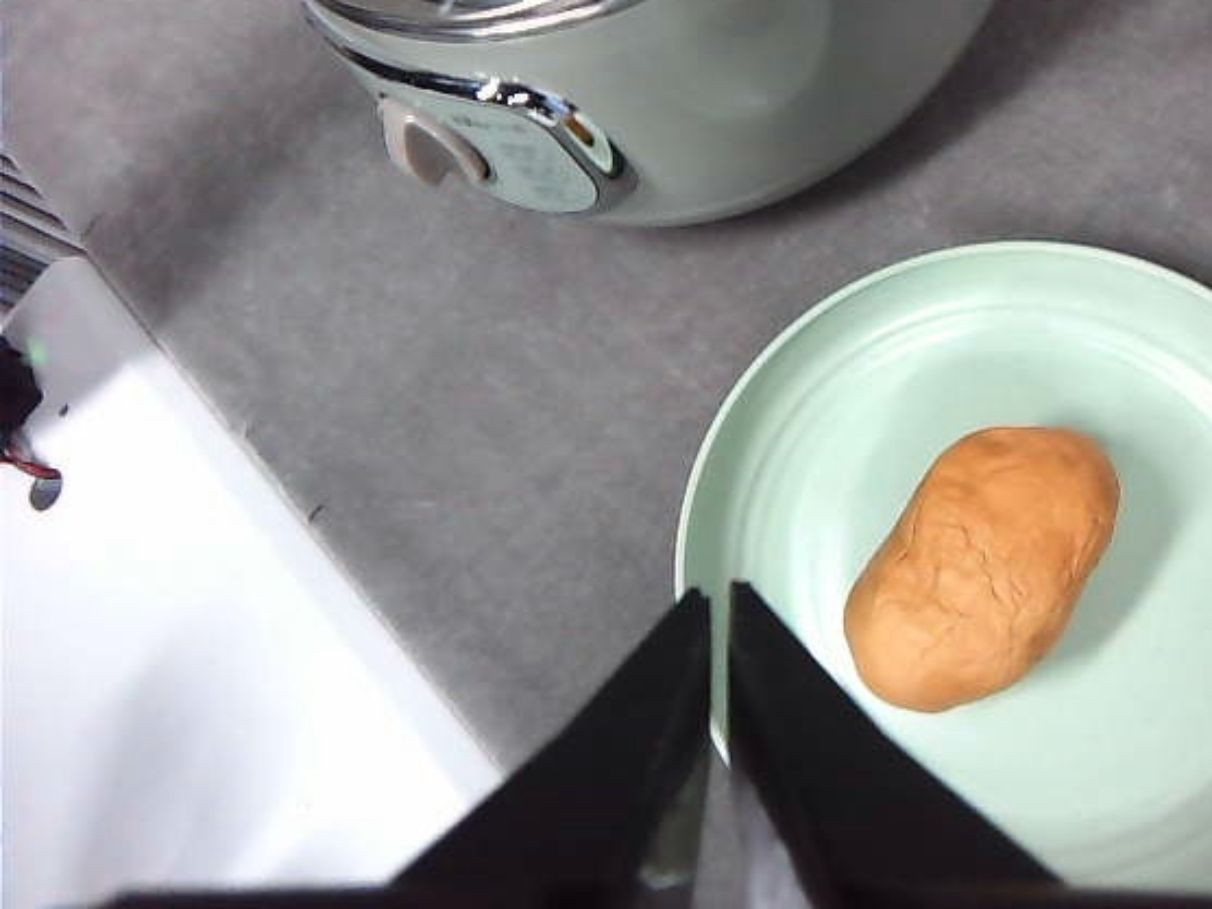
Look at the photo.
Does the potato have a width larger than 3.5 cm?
yes

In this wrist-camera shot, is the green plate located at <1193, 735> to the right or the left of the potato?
right

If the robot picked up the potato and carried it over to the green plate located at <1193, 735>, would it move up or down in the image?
down

